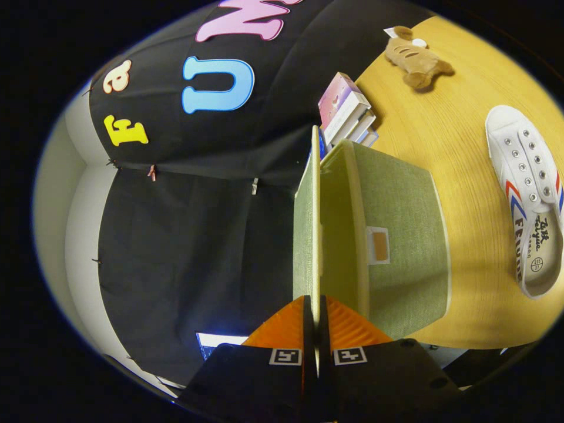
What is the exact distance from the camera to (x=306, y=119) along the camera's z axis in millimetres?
795

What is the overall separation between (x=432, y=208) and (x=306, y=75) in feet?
2.20

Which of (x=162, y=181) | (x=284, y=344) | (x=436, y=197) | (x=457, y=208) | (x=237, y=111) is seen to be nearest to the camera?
(x=284, y=344)

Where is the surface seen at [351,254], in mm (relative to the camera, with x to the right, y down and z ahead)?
(62, 45, 164)

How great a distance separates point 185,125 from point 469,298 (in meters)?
1.17

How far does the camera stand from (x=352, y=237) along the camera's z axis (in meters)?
0.17

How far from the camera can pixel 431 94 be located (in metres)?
0.21

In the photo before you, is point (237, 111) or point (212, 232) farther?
point (212, 232)

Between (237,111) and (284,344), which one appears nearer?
(284,344)

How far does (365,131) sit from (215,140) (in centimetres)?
80.8

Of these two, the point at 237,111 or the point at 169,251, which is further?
the point at 169,251

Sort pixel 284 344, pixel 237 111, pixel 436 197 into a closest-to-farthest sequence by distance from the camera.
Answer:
pixel 284 344 → pixel 436 197 → pixel 237 111

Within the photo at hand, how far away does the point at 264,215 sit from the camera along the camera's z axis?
1.12 metres

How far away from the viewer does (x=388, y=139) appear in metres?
0.36

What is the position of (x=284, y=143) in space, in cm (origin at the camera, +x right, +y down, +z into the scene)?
(-0.1, -41.4, 97.2)

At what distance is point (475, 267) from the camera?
142 millimetres

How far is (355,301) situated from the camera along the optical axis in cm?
14.5

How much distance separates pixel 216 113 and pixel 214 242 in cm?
76.2

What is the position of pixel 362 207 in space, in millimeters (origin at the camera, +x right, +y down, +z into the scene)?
(78, -5, 176)

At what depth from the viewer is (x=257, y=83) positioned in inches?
23.05

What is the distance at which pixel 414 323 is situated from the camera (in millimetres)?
145

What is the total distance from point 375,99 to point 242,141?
2.357 ft

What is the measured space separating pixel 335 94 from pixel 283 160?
697 mm
